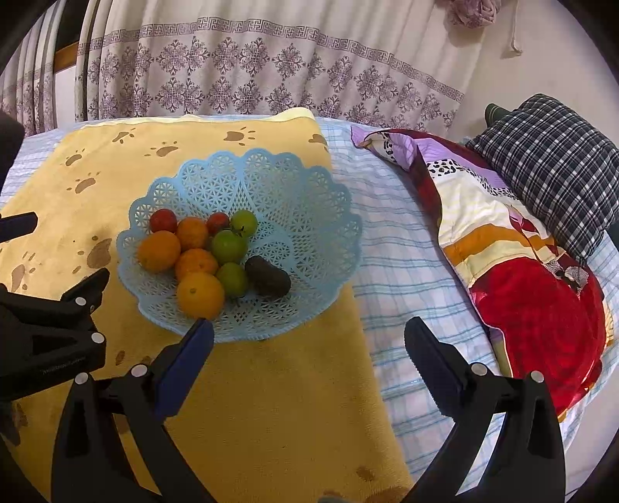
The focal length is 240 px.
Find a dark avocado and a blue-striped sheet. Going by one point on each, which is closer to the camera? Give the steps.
Dark avocado: at (268, 276), depth ≈ 17.8 cm
Blue-striped sheet: at (399, 248), depth ≈ 27.0 cm
Compare the depths: 17.8 < 27.0
Closer: dark avocado
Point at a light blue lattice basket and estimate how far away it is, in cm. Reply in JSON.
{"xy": [310, 182], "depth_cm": 24.5}
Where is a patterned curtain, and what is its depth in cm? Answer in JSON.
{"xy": [252, 77], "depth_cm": 61.8}
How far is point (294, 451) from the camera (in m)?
0.112
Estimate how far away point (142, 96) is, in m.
0.540
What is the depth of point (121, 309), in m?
0.155
